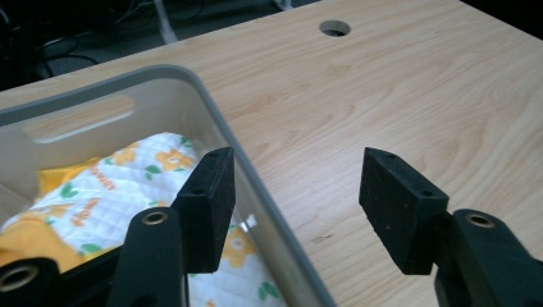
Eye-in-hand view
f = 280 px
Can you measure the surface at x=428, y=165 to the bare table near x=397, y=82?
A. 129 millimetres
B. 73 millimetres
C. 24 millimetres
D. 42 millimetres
A.
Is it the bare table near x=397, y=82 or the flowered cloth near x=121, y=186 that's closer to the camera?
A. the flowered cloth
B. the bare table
A.
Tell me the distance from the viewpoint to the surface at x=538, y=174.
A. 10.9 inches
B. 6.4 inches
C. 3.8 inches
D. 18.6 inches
A.
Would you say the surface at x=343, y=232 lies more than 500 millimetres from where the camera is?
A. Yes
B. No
B.
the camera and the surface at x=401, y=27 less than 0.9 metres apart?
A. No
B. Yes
B.
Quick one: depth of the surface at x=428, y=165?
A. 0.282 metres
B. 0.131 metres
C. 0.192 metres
A.
